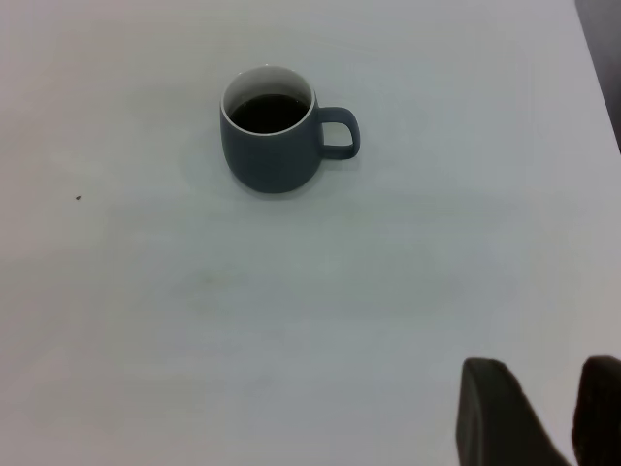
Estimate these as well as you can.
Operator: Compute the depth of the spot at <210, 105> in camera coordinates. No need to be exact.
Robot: 61 cm
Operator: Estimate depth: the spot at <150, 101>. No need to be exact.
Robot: 62 cm
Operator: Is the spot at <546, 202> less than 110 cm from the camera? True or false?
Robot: true
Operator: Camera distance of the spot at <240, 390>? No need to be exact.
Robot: 48 cm
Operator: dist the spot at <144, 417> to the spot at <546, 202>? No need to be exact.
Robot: 41 cm
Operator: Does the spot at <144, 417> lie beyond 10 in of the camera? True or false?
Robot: true
